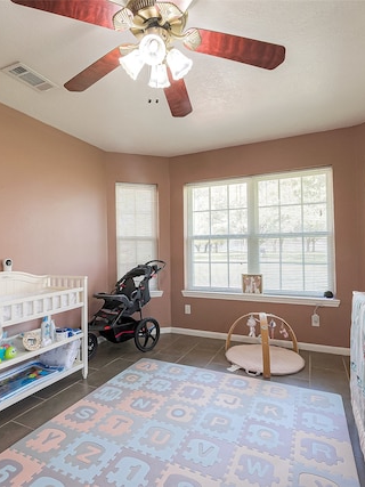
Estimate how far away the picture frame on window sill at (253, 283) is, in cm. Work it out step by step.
Opposite edges: (241, 283), (263, 283)
Actual size ≈ 26.9 cm
Apparent size = 263 - 241 = 22 px
Focal length ≈ 270 px
Depth = focal length · actual size / apparent size = 270 · 26.9 / 22 = 330.1 cm
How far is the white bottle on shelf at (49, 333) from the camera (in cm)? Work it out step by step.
Opposite edges: (48, 316), (48, 345)
Actual size ≈ 24.5 cm
Apparent size = 345 - 316 = 29 px
Depth = focal length · actual size / apparent size = 270 · 24.5 / 29 = 228.1 cm
